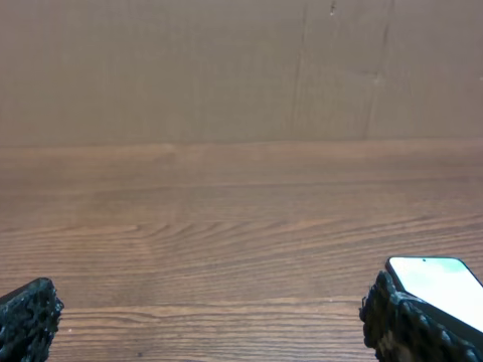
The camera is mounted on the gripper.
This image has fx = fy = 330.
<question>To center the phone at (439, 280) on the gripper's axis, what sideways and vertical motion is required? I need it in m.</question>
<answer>Right: 0.212 meters / down: 0.148 meters</answer>
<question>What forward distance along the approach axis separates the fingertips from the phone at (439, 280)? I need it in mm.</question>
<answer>166 millimeters</answer>
